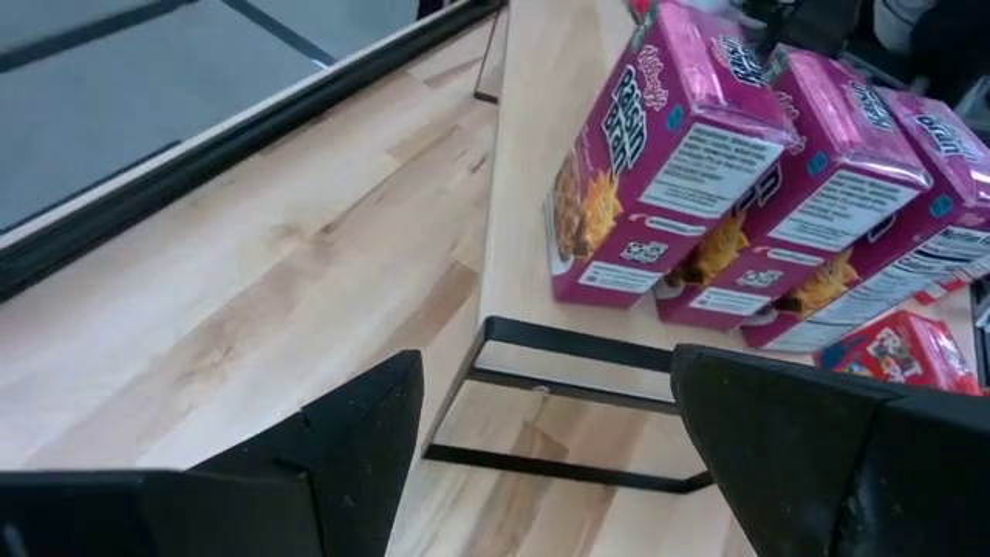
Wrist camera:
If the wrist turned the camera away from the red box at column 902, row 350, would it be turning left or right?
A. right
B. left
Answer:
B.
If you covered the half of the photo that doesn't show the part of the red box at column 902, row 350, which half would stay visible, right or left?
A. left
B. right
Answer:
B.
Which way should the magenta-pink rectangular cardboard cereal box at column 930, row 239 slide to reach the farther side edge of the photo, left or right?
A. right
B. left
Answer:
B.
